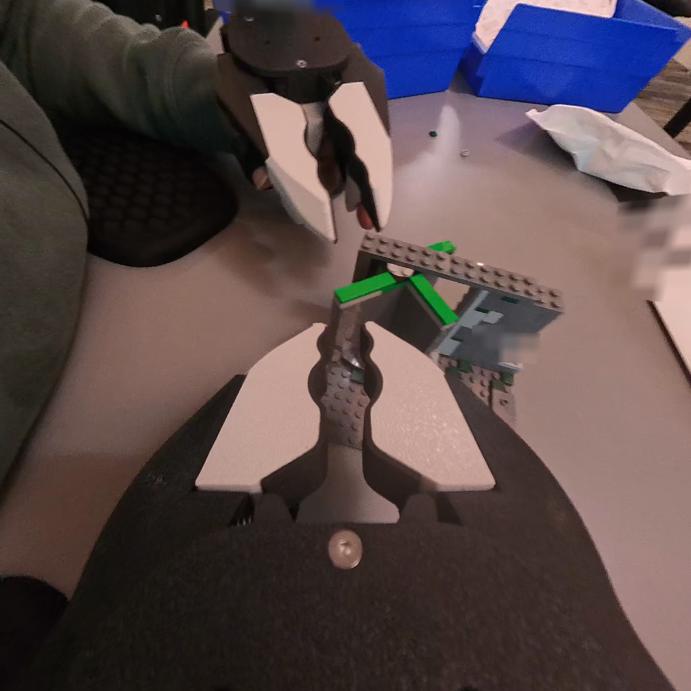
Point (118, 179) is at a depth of 24.4cm.
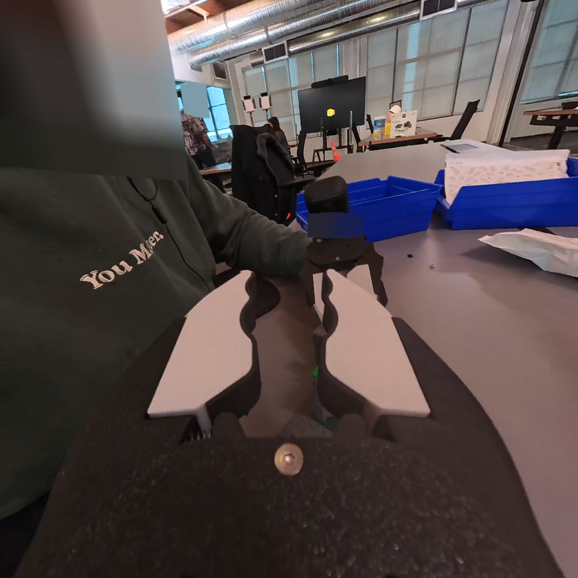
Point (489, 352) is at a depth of 28.1cm.
